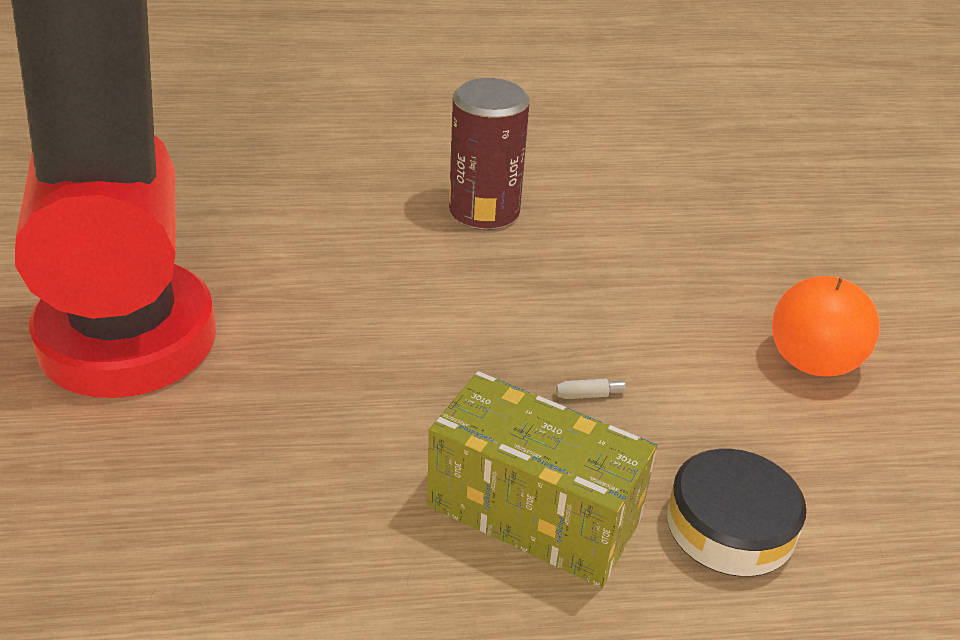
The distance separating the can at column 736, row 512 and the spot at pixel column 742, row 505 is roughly 0.8 cm.
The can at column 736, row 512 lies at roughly 65.3 cm from the camera.
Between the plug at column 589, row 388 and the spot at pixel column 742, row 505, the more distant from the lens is the plug at column 589, row 388.
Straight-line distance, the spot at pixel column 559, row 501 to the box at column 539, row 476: 2.0 cm.
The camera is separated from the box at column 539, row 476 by 61.6 cm.
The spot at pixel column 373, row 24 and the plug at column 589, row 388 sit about 68.4 cm from each other.
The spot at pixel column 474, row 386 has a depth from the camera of 67.3 cm.
